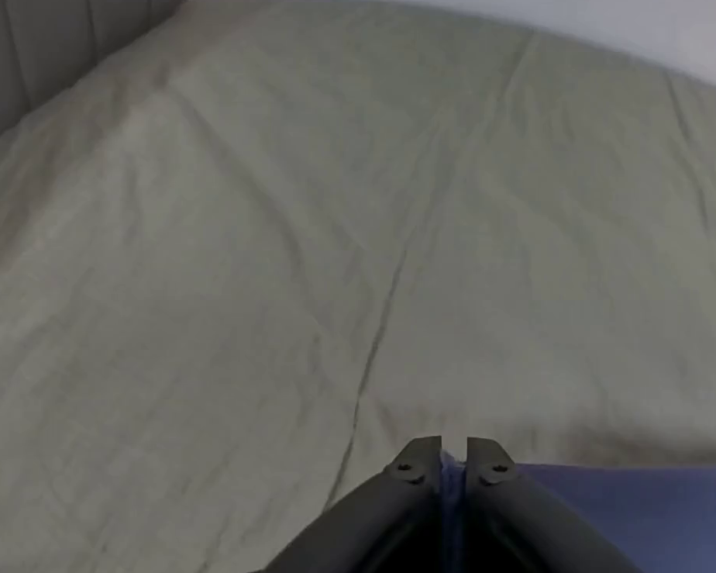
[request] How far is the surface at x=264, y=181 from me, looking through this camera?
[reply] From where the picture was taken, the surface at x=264, y=181 is about 37.3 centimeters away.
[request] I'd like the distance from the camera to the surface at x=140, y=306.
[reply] The surface at x=140, y=306 lies at roughly 29.2 centimeters from the camera.
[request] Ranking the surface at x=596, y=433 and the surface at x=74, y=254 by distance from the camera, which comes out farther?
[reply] Ranking the surface at x=596, y=433 and the surface at x=74, y=254 by depth, the farther comes out as the surface at x=74, y=254.
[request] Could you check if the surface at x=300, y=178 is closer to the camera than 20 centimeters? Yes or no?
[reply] no
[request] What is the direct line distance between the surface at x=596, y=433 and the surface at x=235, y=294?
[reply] The surface at x=235, y=294 lies at a distance from the surface at x=596, y=433 of about 25.3 centimeters.
